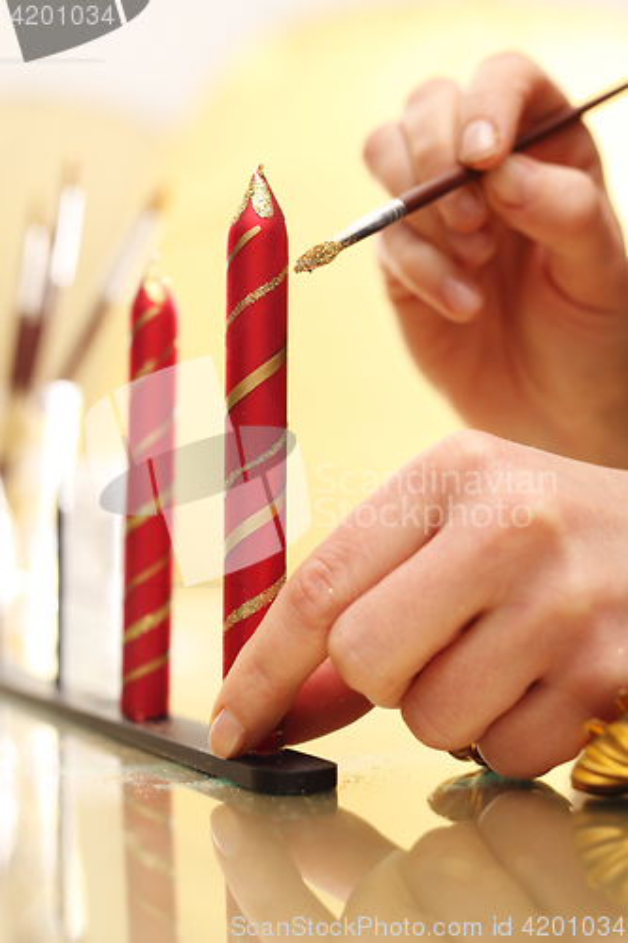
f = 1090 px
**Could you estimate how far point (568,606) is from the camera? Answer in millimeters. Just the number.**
287

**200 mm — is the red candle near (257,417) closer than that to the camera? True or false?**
False.

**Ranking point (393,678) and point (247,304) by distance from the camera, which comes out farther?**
point (247,304)

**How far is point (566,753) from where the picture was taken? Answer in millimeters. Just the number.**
300

